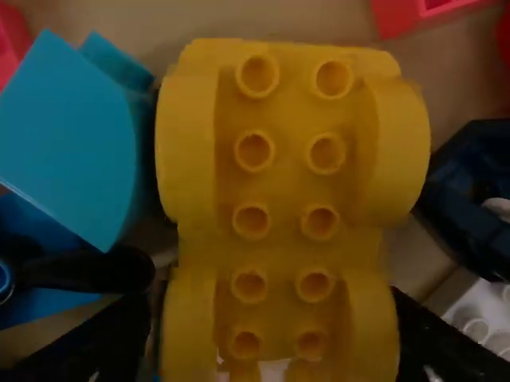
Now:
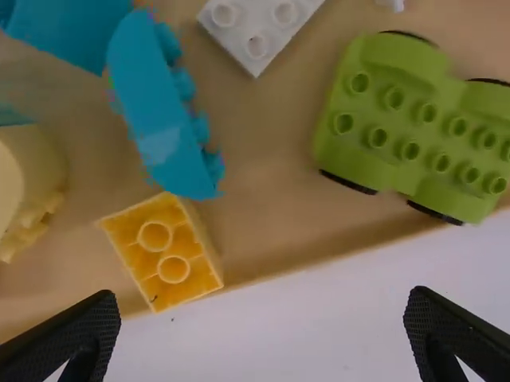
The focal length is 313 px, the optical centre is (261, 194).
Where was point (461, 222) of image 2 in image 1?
out of view
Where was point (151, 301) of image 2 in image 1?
out of view
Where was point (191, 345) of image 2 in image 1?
out of view
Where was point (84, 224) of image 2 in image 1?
out of view
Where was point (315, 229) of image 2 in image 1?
out of view
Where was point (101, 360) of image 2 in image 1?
on the gripper
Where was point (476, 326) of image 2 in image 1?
on the gripper
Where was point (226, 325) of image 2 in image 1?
out of view
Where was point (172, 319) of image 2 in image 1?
out of view
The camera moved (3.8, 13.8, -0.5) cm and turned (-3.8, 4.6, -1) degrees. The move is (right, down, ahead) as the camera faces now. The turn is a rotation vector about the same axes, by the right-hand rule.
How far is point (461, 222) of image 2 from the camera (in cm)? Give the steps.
Same point in image 1: out of view, so can't triangulate
Depth: about 14.4 cm
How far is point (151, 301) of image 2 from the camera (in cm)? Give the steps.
Same point in image 1: out of view, so can't triangulate
Depth: about 13.3 cm
